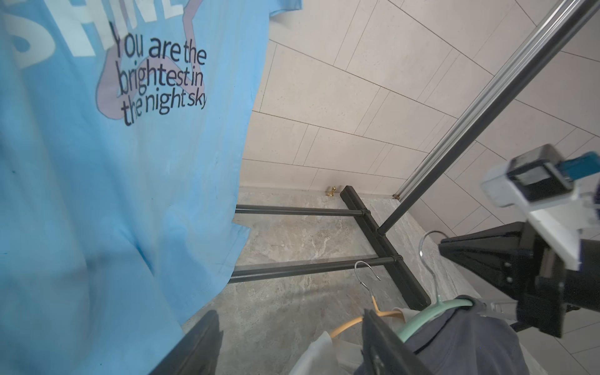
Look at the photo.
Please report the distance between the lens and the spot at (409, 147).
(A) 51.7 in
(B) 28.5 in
B

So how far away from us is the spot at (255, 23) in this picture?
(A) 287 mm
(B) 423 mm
A

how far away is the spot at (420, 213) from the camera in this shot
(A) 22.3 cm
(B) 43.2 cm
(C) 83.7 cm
C

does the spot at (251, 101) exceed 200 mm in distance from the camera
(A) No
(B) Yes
B

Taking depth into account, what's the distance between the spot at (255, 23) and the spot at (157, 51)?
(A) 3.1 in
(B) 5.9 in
B

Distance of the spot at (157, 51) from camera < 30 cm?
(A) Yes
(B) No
A

